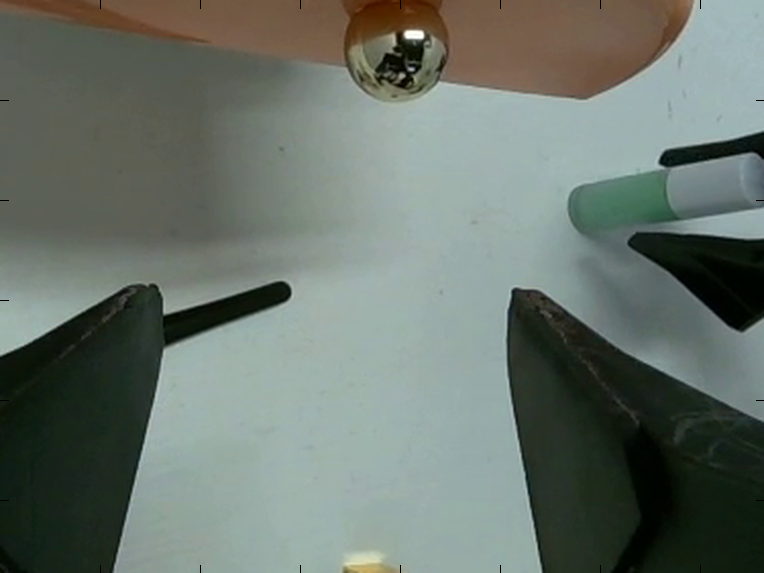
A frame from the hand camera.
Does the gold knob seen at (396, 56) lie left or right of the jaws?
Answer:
Right
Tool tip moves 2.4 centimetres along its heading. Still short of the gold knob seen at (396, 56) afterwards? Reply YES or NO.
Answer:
YES
